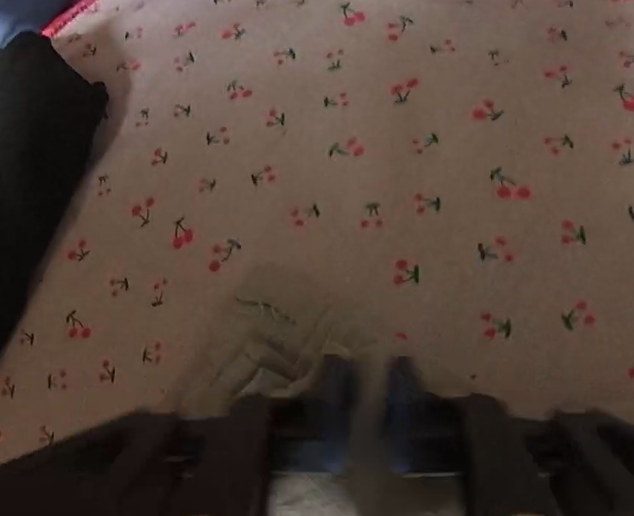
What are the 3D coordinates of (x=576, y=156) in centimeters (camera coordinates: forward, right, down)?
(20.8, 10.7, -4.2)

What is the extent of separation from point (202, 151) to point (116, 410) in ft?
0.441

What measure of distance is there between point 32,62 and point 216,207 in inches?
5.74

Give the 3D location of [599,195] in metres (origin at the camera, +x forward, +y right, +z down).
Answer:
(0.197, 0.111, -0.024)

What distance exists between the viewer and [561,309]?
0.599ft

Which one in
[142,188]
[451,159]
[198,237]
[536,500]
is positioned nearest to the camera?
[536,500]

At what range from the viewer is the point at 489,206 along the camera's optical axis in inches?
8.22

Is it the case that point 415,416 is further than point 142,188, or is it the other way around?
point 142,188

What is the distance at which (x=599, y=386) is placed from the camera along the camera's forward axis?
6.52 inches

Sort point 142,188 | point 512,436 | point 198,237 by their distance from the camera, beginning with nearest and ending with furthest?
point 512,436
point 198,237
point 142,188

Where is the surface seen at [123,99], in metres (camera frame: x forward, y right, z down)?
(0.303, -0.116, -0.092)

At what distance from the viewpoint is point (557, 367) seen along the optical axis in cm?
17.3

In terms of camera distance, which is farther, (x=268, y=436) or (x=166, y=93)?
(x=166, y=93)

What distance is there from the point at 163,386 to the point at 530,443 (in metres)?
0.177

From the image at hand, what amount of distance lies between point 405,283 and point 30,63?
0.792ft

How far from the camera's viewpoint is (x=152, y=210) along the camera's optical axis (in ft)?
0.894

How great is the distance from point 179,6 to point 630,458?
350 millimetres

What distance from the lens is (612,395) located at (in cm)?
16.3

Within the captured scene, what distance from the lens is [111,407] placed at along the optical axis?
23.2cm

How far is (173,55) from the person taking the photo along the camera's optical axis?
0.988 ft

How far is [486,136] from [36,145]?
0.230m

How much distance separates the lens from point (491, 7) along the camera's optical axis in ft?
0.867

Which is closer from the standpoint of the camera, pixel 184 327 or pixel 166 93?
pixel 184 327
